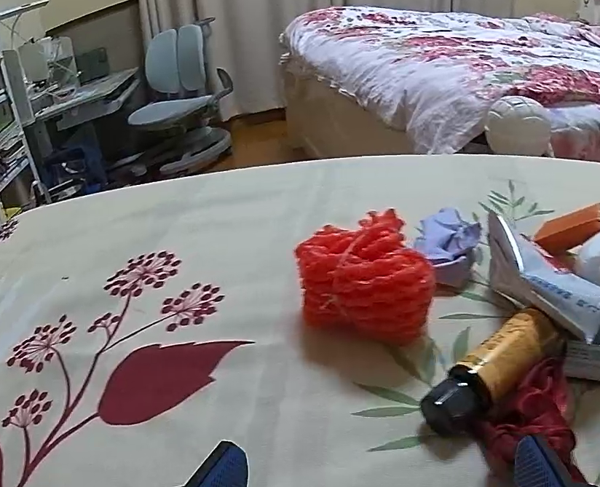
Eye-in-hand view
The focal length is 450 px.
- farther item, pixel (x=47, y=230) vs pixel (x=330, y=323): pixel (x=47, y=230)
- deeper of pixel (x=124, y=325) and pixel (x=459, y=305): pixel (x=124, y=325)
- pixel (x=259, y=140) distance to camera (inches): 101.3
